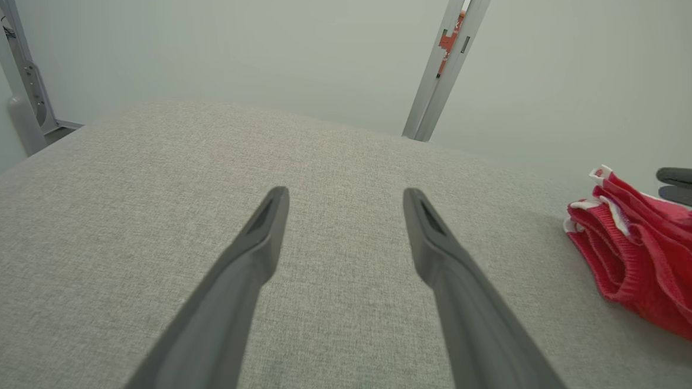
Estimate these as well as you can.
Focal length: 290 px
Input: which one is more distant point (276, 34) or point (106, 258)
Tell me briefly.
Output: That would be point (276, 34).
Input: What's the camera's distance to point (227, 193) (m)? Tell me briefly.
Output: 0.252 meters.
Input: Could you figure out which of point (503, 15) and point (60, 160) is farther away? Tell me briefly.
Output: That's point (503, 15).
